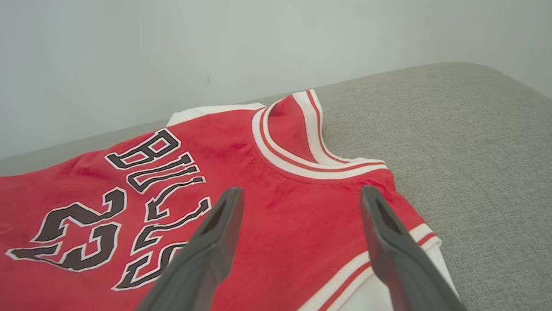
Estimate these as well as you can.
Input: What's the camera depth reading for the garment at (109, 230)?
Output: 0.238 m
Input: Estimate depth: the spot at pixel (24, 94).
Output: 0.582 m
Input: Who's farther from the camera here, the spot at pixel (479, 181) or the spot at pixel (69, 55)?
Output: the spot at pixel (69, 55)
